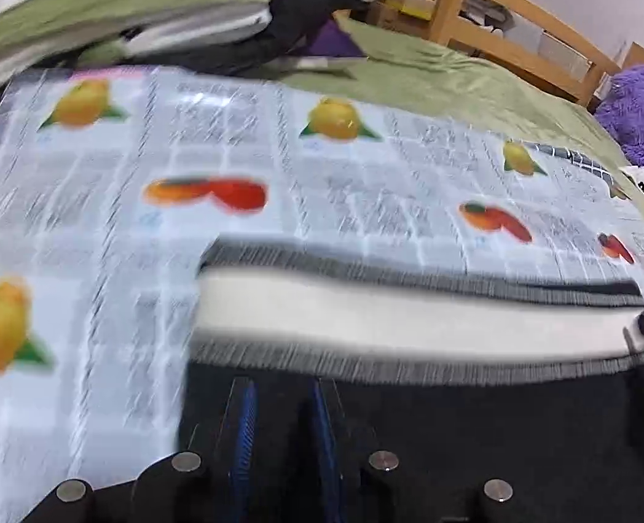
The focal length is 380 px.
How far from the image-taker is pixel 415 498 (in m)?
0.066

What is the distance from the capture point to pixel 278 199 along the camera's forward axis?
0.260 meters

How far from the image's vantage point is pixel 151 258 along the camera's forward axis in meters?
0.206

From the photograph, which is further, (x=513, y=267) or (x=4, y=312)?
(x=513, y=267)

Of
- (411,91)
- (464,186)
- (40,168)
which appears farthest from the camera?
(411,91)

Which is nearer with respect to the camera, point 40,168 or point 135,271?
point 135,271

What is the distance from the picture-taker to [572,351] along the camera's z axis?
0.575ft

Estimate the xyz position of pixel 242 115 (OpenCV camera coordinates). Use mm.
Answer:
(-71, -137, 327)

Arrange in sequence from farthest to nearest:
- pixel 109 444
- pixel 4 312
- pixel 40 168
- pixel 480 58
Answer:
pixel 480 58 > pixel 40 168 > pixel 4 312 > pixel 109 444

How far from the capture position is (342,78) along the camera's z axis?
0.490 meters

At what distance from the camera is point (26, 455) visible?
0.385ft

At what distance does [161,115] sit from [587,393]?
1.249 ft

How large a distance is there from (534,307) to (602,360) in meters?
0.066

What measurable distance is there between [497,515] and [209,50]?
439mm

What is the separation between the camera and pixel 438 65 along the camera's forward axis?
668 mm

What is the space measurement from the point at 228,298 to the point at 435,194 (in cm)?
23.2

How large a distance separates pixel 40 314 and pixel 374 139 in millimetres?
322

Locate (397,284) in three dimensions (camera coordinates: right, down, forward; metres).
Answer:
(0.035, 0.010, 0.171)

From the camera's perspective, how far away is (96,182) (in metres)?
0.236

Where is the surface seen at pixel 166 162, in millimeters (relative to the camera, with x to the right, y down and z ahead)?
(-117, -78, 267)

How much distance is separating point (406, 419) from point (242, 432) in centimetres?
7.9

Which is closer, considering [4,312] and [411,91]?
[4,312]

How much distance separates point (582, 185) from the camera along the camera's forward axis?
452mm
